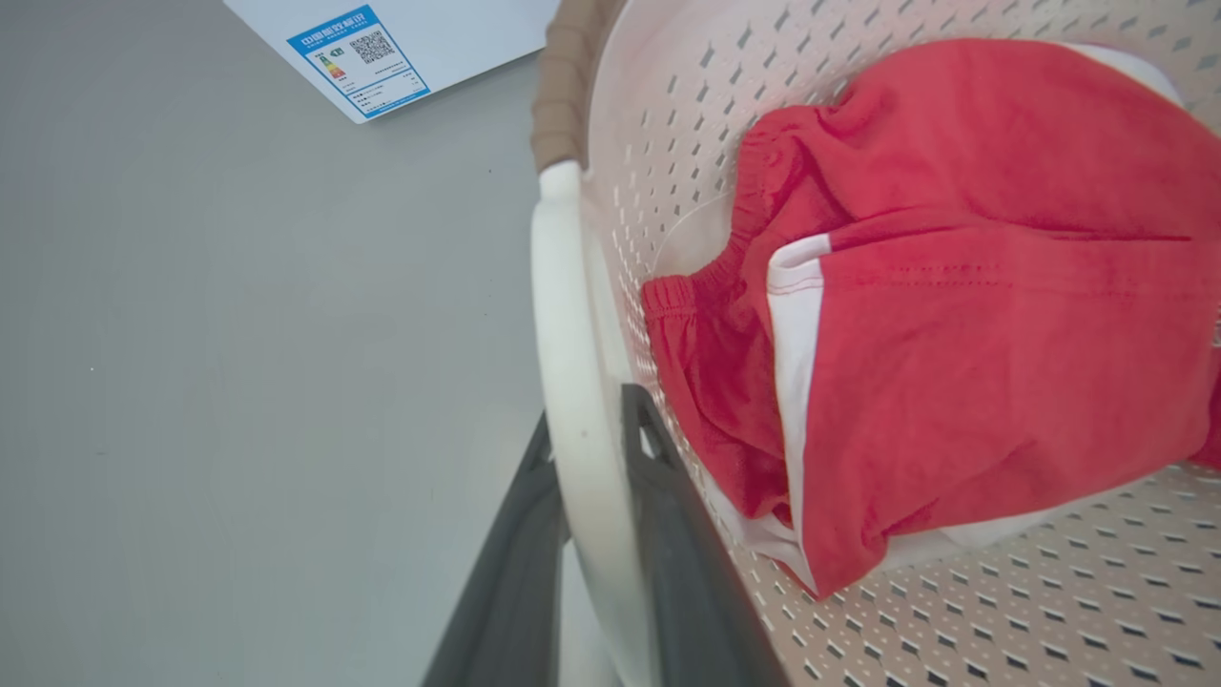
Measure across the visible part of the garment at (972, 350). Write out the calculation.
Real size ≈ 16.7 cm
Edge pixels: (868, 70), (1032, 510)
Size in the image = sqrt((1032 - 868)^2 + (510 - 70)^2) = 470 px
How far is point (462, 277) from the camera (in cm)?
45.4
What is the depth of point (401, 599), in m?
0.432
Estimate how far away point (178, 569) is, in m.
0.444
